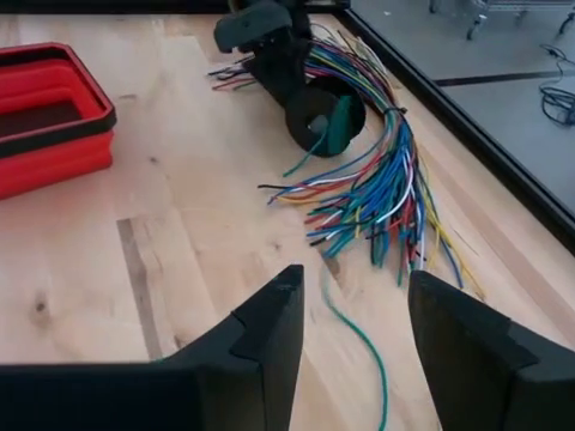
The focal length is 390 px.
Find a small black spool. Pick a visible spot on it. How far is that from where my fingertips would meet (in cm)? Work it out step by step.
Where the fingertips would meet: pixel (360, 283), depth ≈ 10.9 cm
Small black spool: pixel (312, 103), depth ≈ 34.9 cm
Ahead = object depth - fingertip depth = 34.9 - 10.9 = 24.0 cm
Right of the fingertips ≈ -2.0 cm
Down from the fingertips ≈ -12.1 cm
Straight-line distance = √(ahead² + right² + down²) = √(24.0² + (-2.0)² + (-12.1)²) = 27.0 cm
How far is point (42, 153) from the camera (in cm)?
26.2
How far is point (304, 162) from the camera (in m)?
0.363
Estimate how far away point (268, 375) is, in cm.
6.2
